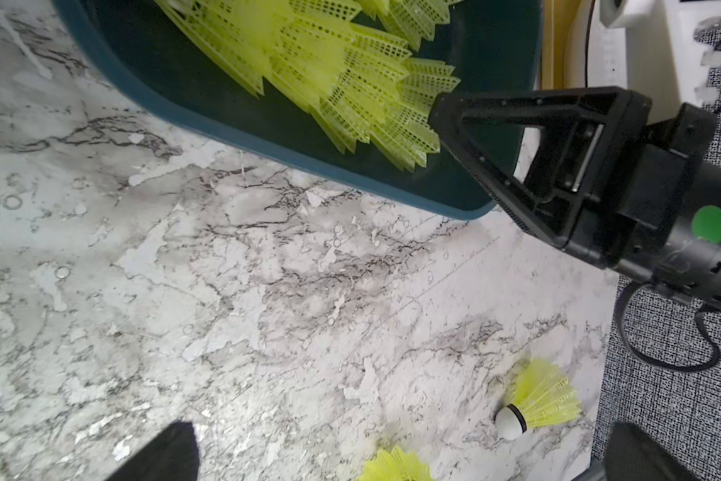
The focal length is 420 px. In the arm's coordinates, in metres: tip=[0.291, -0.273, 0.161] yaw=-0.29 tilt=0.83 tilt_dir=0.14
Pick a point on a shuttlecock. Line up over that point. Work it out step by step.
Shuttlecock: pixel (542, 398)
Going straight down, the gripper lands at: (173, 280)
Offset right in the image: about 0.301 m
Offset up in the image: about -0.171 m
Image right, in the arm's axes = (cos(yaw), sin(yaw)) = (cos(-0.29), sin(-0.29)) = (0.958, -0.286)
Image up, in the arm's axes = (-sin(yaw), cos(yaw)) = (0.286, 0.958)
Move = offset right * image right + offset up * image up = 0.301 * (0.958, -0.286) + (-0.171) * (0.286, 0.958) = (0.239, -0.250) m
Target = tip + move = (0.291, -0.273) + (0.239, -0.250) = (0.530, -0.523) m
Length of the move = sqrt(0.239^2 + (-0.250)^2) = 0.346 m
Lined up before the move (within 0.02 m)? 0.346 >= 0.02, so no
